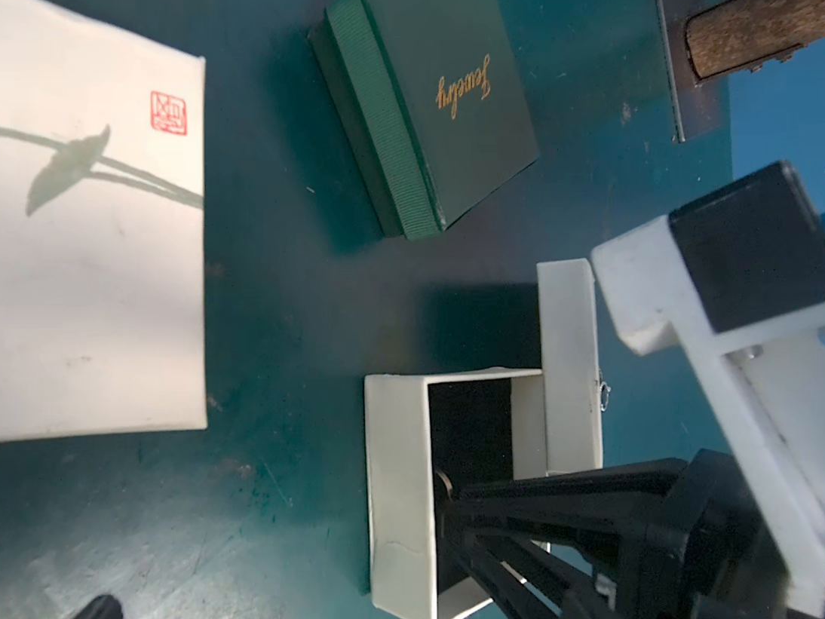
(1) find the forward offset of the closed green jewelry box at column 435, row 96 from the fingertips along the gripper's axis
A) 13.6 centimetres
B) 26.4 centimetres
Solution: A
(2) Vertical offset of the closed green jewelry box at column 435, row 96 w.r.t. gripper axis, end-effector frame.
A) down: 6.7 centimetres
B) up: 6.7 centimetres
Solution: B
(3) What's the horizontal offset of the closed green jewelry box at column 435, row 96 from the tool tip in this view?
A) left: 3.4 centimetres
B) right: 3.4 centimetres
Solution: B
